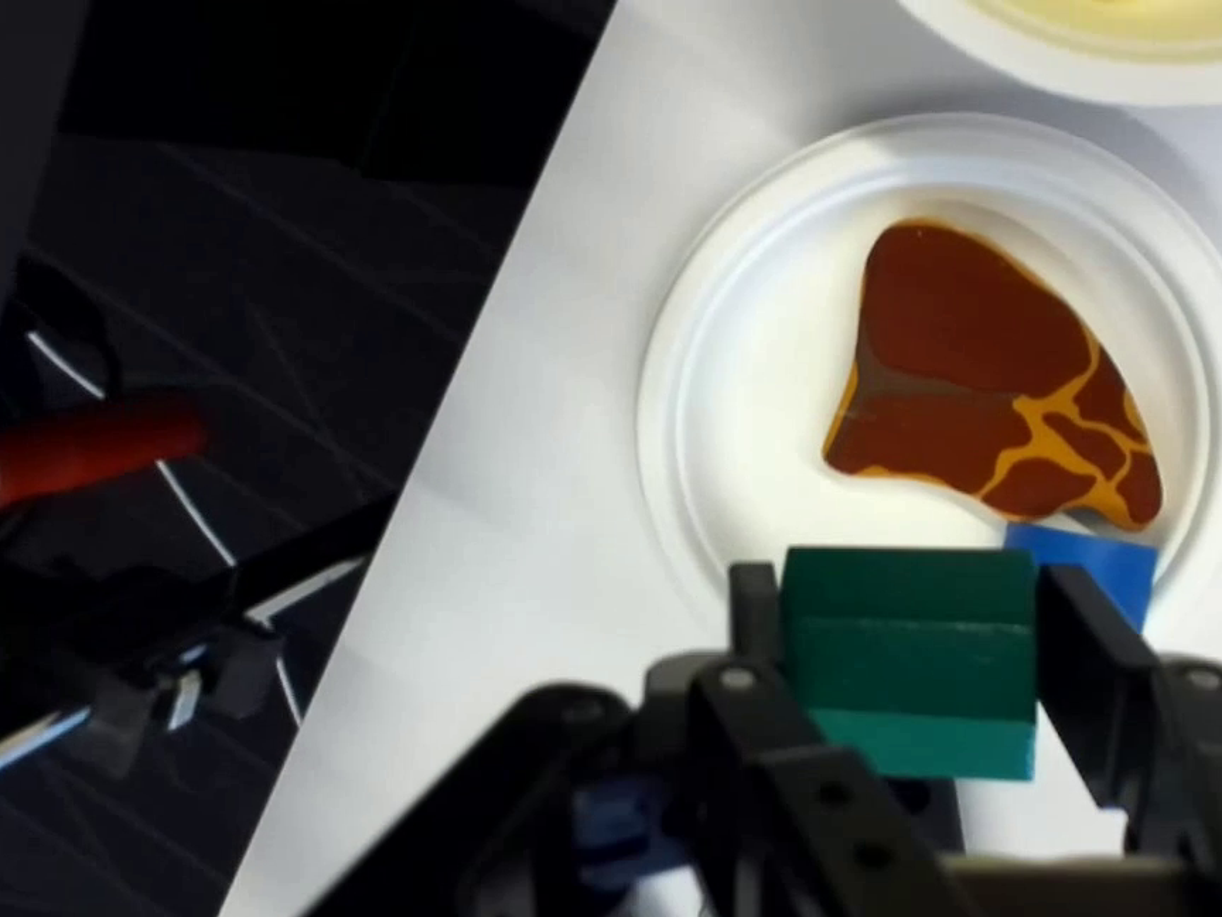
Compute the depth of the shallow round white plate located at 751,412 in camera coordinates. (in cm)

about 27 centimeters

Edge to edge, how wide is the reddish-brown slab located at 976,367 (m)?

about 0.07 meters

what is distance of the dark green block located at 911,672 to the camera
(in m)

about 0.17 meters

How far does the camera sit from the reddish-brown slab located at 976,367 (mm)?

about 245 millimeters

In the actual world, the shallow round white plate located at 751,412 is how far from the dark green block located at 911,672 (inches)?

about 5 inches

